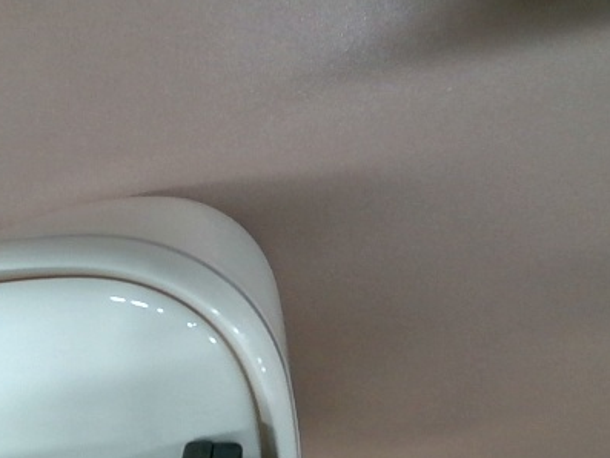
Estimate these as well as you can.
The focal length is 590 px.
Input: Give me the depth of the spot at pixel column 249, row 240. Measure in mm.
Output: 264
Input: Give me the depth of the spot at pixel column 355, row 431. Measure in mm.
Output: 300
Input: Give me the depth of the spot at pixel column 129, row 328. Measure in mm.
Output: 142
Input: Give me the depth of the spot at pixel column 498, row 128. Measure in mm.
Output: 273
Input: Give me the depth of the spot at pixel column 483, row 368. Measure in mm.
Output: 296
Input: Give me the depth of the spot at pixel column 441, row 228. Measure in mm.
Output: 281
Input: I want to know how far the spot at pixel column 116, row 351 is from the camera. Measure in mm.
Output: 143
